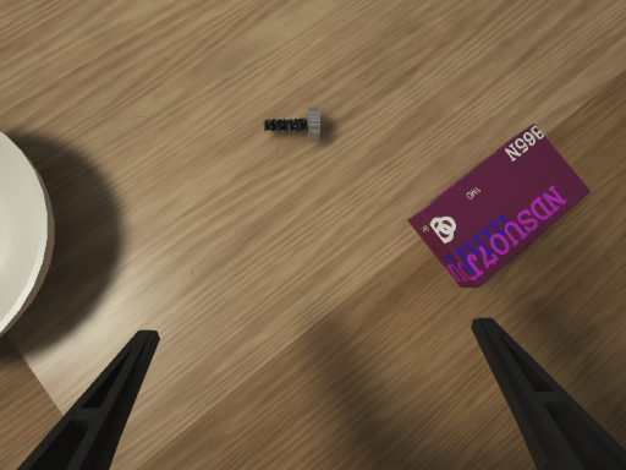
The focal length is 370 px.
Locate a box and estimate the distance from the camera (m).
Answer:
(499, 207), 0.202 m

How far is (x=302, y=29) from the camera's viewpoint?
0.234m

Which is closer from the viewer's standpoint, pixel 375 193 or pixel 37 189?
pixel 37 189

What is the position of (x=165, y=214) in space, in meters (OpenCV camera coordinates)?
(-0.084, -0.011, 0.208)

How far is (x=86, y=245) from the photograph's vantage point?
0.661ft

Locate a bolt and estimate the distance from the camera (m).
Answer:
(298, 124), 0.211 m

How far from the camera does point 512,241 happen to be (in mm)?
200

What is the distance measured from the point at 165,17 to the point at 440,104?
7.12 inches

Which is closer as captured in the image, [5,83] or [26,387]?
[26,387]

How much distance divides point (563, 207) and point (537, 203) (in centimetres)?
1.5

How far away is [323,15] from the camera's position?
23.7 cm

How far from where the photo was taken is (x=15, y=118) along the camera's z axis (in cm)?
20.9

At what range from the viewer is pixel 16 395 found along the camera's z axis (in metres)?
0.187

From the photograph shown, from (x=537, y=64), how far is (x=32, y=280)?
12.50 inches

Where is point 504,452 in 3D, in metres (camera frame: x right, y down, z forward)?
(0.107, 0.121, 0.204)

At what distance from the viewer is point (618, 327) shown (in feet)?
0.726

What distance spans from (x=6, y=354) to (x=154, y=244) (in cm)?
9.2

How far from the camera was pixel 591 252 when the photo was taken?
22.8 centimetres
